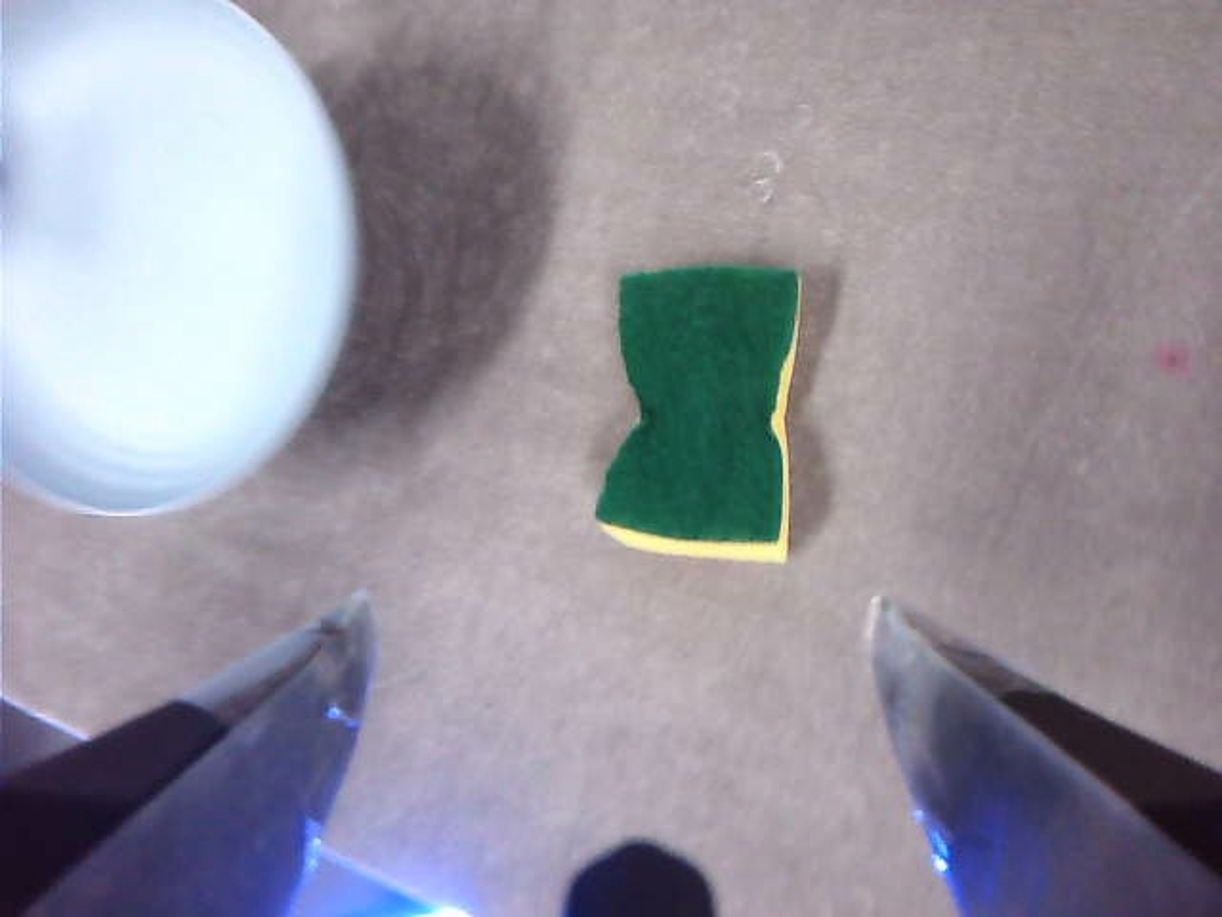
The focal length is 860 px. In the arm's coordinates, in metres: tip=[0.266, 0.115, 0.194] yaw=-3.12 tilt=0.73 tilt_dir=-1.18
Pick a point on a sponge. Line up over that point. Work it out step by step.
Sponge: at (697, 478)
Spot straight below the gripper: (782, 682)
Error right in the image ≈ -0.021 m
Error up in the image ≈ 0.065 m
Image right, in the arm's axes = (cos(yaw), sin(yaw)) = (cos(-3.12), sin(-3.12)) = (-1.000, -0.022)
Image up, in the arm's axes = (-sin(yaw), cos(yaw)) = (0.022, -1.000)
Move = error right × image right + error up × image up = -0.021 × (-1.000, -0.022) + 0.065 × (0.022, -1.000) = (0.022, -0.065) m
New position = tip + move = (0.266, 0.115) + (0.022, -0.065) = (0.288, 0.050) m
Length of the move = √(0.022² + (-0.065)²) = 0.069 m
Lined up before the move (within 0.02 m)? 0.069 ≥ 0.02, so no
